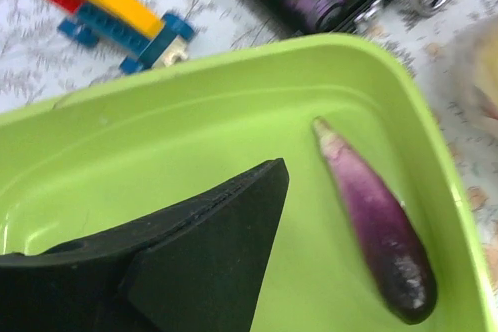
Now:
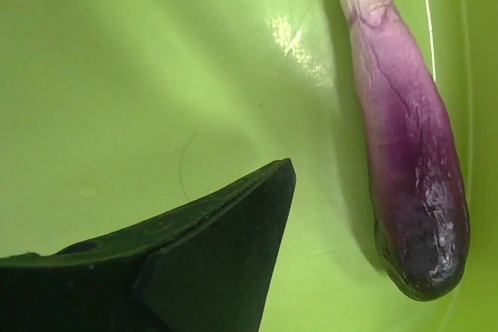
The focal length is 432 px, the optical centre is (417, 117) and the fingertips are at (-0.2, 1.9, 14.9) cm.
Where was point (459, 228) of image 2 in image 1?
[422, 270]
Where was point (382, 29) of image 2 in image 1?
[339, 159]
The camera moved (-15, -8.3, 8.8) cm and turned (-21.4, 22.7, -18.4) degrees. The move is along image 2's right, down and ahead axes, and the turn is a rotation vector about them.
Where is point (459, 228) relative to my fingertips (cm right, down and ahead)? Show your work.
Same point in image 1: (422, 270)
Lens distortion: small
With the camera's turn undone = (422, 270) rotated by (21.4, -22.7, 18.4) degrees = (222, 74)
Parallax in x = 222 - 459 = -237 px
Pixels from centre = 222 - 417 = -195 px
Depth = (focal length * move right - pixels from centre * move ahead) / parallax = (432 * (-15) - (-195) * 8.8) / (-237) = (-6480 - (-1716)) / (-237) = -4764 / (-237) = 20.1 cm
Right of the camera = (x - centre x) * depth / focal length = (459 - 417) * 20.1 / 432 = 2.0 cm
Down from the camera = (y - centre y) * depth / focal length = (228 - 117) * 20.1 / 432 = 5.2 cm
From the fingertips = (right, down, depth) - fingertips = (2.0, 5.2, 20.1) - (-0.2, 1.9, 14.9) = (2.2, 3.3, 5.2) cm
Would the fingertips close on that exact spot? no
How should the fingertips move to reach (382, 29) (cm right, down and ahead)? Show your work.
Same point in image 1: (339, 159)
Lens distortion: small
With the camera's turn undone = (339, 159) rotated by (21.4, -22.7, 18.4) degrees = (146, -79)
Parallax in x = 146 - 382 = -236 px
Pixels from centre = 146 - 417 = -271 px
Depth = (focal length * move right - pixels from centre * move ahead) / parallax = (432 * (-15) - (-271) * 8.8) / (-236) = (-6480 - (-2384.8)) / (-236) = -4095.2 / (-236) = 17.4 cm
Right of the camera = (x - centre x) * depth / focal length = (382 - 417) * 17.4 / 432 = -1.4 cm
Down from the camera = (y - centre y) * depth / focal length = (29 - 117) * 17.4 / 432 = -3.5 cm
From the fingertips = (right, down, depth) - fingertips = (-1.4, -3.5, 17.4) - (-0.2, 1.9, 14.9) = (-1.2, -5.4, 2.5) cm
Would the fingertips close on that exact spot? no
